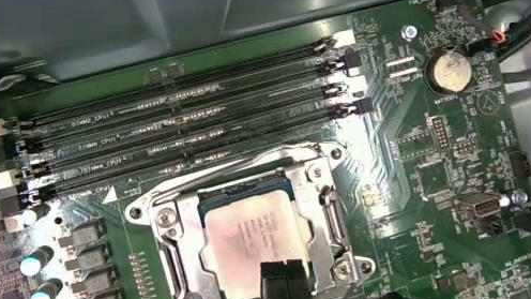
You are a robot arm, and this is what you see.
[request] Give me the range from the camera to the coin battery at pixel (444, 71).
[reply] 203 mm.
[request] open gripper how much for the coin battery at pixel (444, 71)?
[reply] 23 mm.
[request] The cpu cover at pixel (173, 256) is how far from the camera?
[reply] 183 mm.
